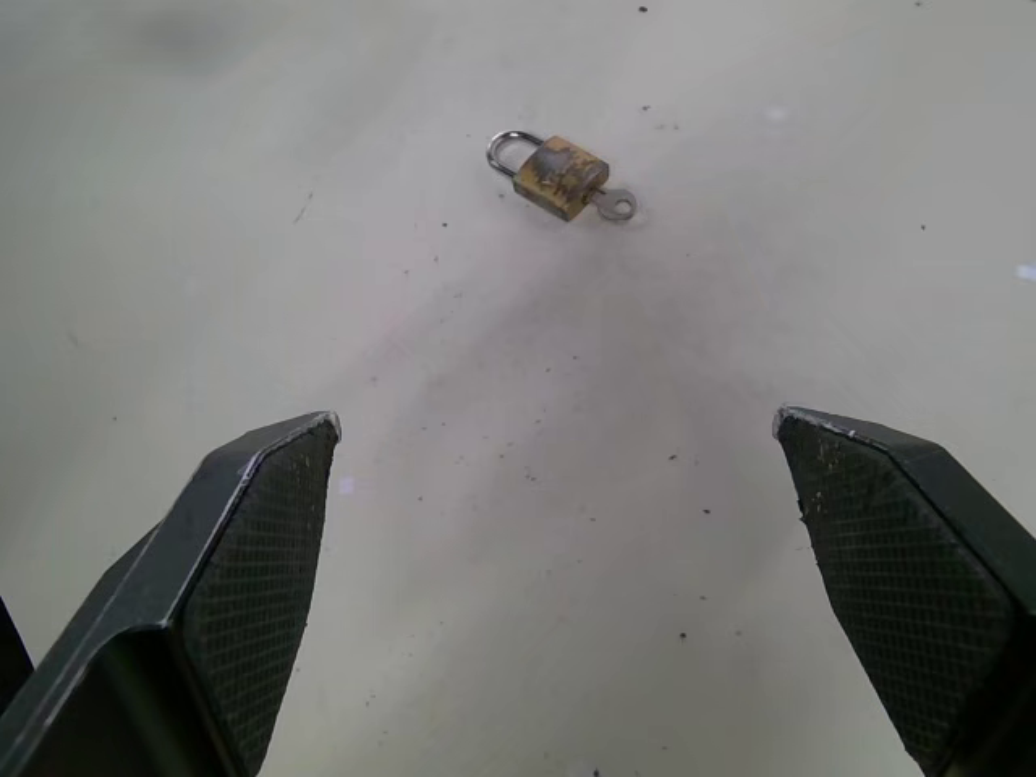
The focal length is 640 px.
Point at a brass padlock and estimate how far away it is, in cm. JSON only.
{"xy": [562, 177], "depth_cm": 20.3}
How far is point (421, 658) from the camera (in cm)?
14.3
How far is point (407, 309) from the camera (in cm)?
20.3
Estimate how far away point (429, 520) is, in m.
0.17
